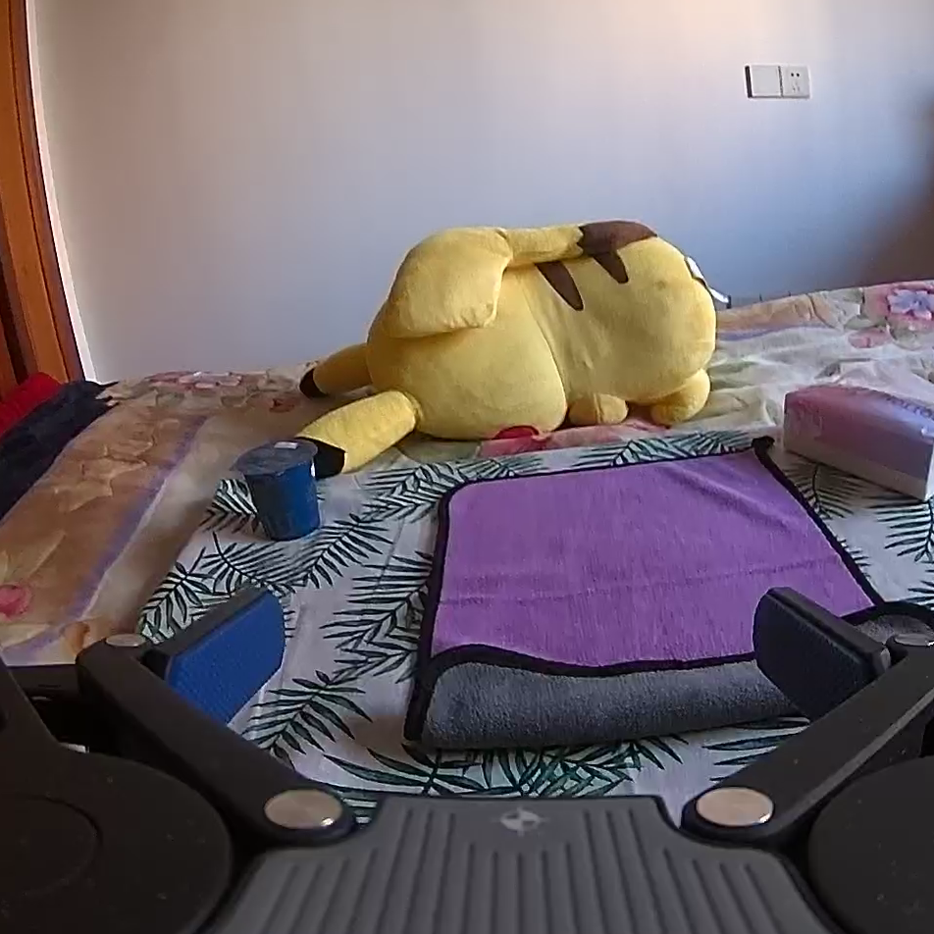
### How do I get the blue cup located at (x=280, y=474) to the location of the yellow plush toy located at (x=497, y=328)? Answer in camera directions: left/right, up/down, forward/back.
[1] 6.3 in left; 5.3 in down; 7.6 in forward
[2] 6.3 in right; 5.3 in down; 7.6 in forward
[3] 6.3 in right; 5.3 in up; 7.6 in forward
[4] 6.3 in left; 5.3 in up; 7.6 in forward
3

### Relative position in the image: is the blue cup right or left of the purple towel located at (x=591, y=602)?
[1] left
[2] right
1

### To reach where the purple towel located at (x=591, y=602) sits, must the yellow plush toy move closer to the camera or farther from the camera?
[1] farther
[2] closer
2

